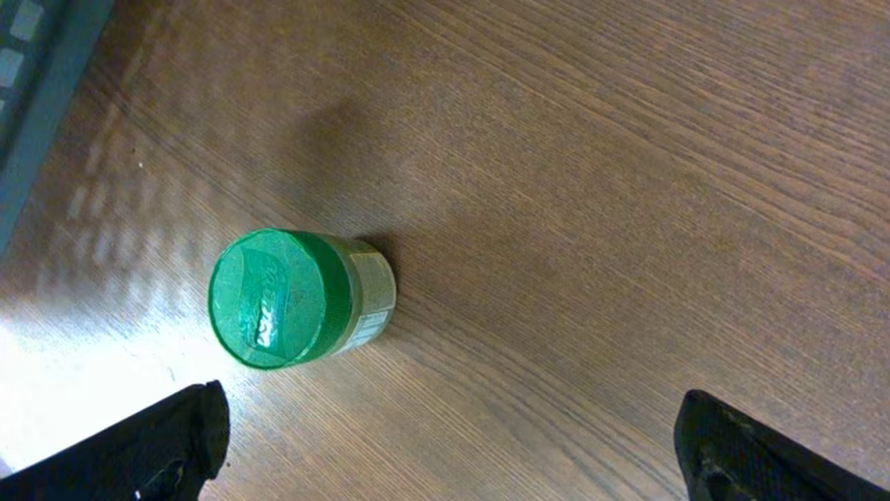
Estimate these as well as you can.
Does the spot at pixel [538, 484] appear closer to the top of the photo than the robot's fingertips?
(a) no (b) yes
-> a
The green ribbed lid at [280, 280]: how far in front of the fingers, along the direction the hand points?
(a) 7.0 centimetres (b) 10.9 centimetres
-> b
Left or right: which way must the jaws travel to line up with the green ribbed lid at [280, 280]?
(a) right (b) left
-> b
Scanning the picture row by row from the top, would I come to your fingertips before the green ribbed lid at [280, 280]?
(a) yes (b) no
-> b
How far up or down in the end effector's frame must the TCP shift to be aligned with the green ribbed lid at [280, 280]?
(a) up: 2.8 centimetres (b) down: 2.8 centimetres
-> b
